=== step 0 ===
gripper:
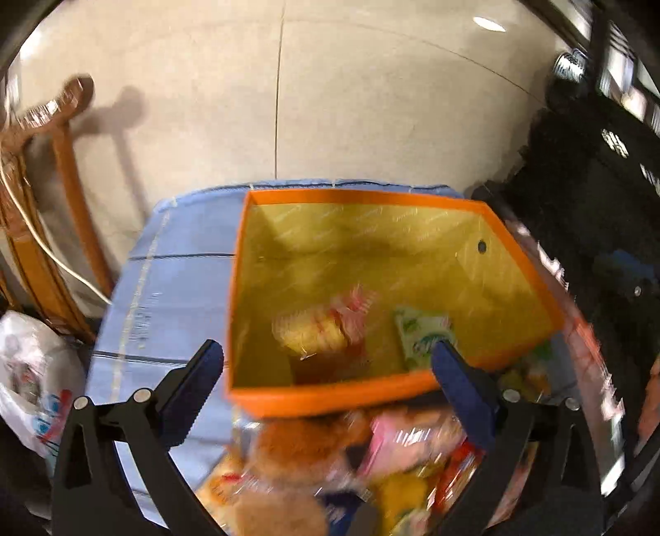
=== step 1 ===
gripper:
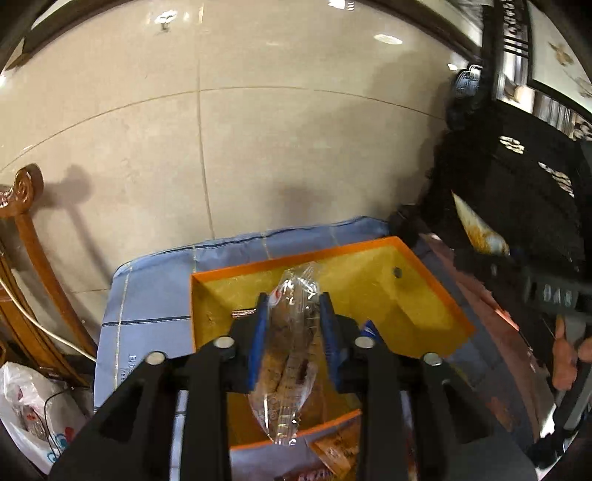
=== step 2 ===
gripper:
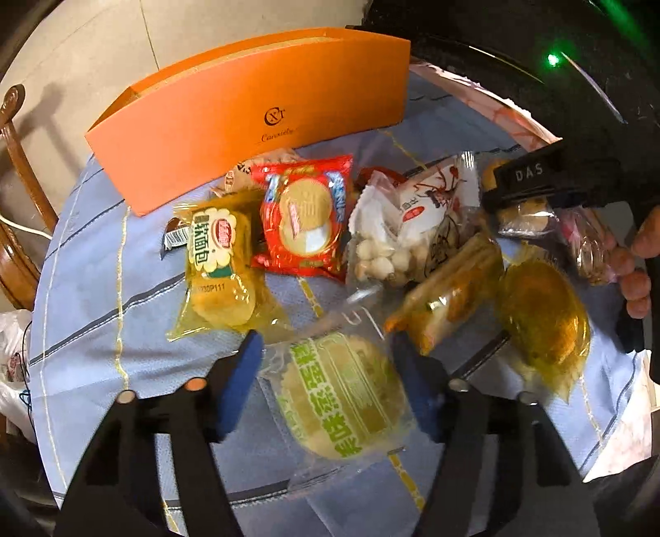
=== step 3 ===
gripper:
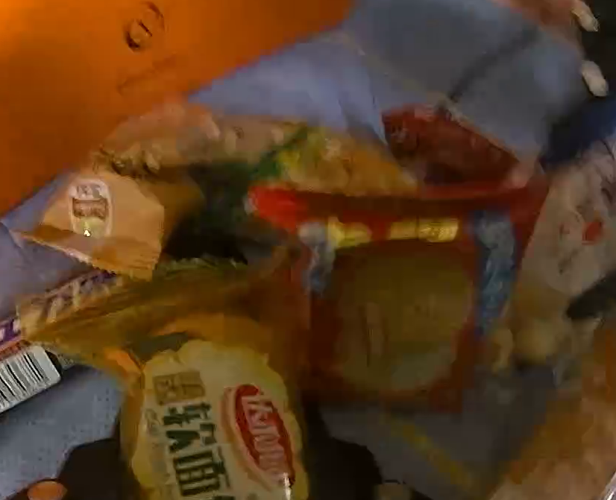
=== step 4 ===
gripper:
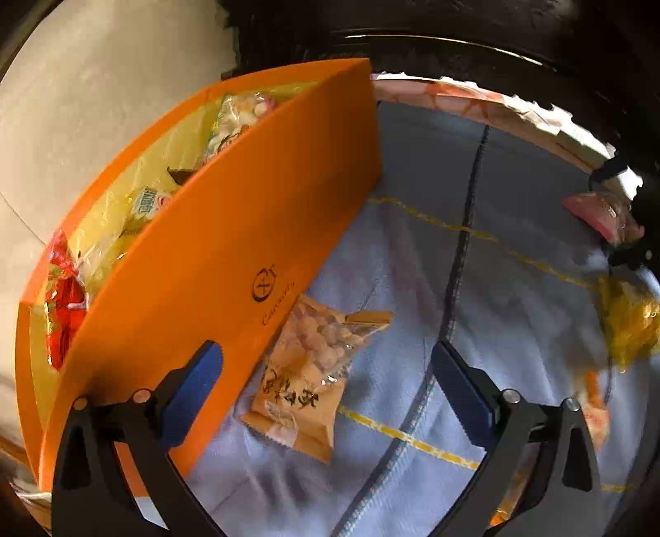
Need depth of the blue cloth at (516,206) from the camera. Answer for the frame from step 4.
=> 154 millimeters
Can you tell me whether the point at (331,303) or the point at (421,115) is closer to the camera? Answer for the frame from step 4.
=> the point at (331,303)
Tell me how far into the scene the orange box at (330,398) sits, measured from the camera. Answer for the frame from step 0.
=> 147 millimeters
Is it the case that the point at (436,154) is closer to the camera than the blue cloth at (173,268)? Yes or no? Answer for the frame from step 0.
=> no
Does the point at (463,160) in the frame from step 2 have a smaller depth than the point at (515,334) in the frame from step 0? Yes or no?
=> yes
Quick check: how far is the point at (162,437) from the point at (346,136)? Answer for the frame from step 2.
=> 322 millimeters
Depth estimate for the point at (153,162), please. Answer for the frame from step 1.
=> 300 millimeters
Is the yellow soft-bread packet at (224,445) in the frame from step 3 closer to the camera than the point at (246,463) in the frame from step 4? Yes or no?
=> yes
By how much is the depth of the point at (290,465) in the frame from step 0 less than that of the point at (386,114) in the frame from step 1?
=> 227 millimeters
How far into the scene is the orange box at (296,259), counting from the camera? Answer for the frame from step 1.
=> 308 millimeters
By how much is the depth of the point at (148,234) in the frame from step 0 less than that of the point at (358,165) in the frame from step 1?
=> 82 millimeters
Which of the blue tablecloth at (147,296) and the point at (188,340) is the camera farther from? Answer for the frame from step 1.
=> the blue tablecloth at (147,296)
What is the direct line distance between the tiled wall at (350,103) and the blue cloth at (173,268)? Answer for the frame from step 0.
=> 358 millimeters
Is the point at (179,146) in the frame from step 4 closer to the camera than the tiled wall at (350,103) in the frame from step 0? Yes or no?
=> yes
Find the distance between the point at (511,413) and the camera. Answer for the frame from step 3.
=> 125 millimeters
